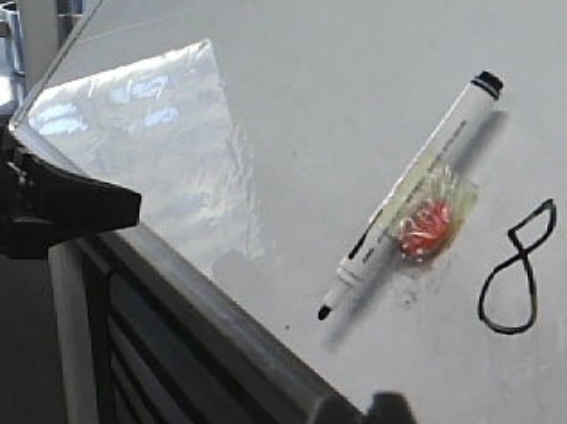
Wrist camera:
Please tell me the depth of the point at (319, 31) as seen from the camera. Maybe 0.575m.
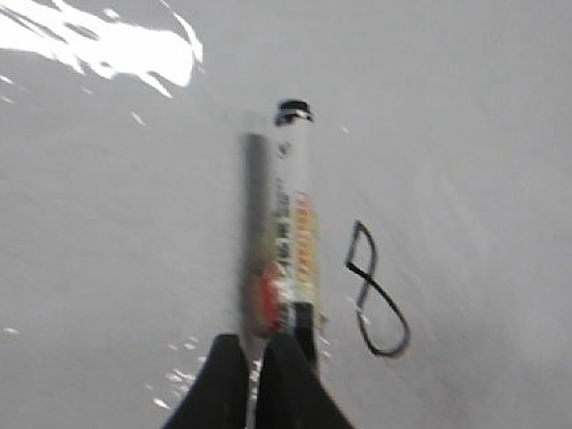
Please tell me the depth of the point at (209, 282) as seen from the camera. Maybe 0.243m.
